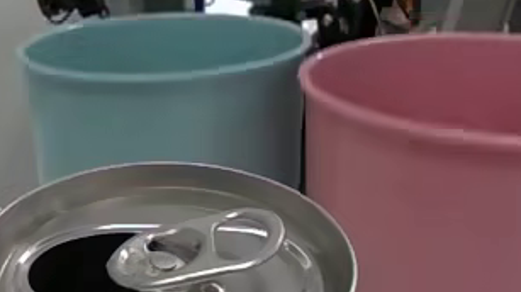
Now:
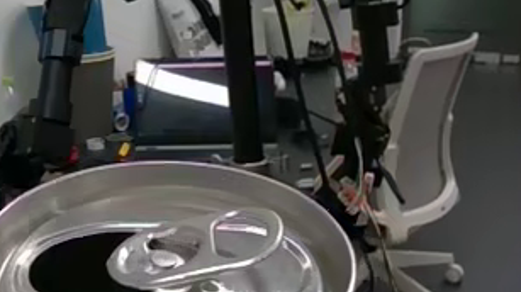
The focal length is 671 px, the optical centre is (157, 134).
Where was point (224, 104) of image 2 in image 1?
hidden
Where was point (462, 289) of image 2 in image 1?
hidden
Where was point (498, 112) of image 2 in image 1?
out of view
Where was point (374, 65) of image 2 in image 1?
out of view
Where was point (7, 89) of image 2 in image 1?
out of view
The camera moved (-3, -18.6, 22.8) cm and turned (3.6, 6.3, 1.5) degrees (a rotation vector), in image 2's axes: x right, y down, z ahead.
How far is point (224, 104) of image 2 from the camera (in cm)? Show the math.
Same point in image 1: hidden, so can't triangulate
Estimated depth ~ 157.6 cm
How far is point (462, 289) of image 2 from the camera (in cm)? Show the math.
Same point in image 1: hidden, so can't triangulate
Estimated depth ~ 236.1 cm
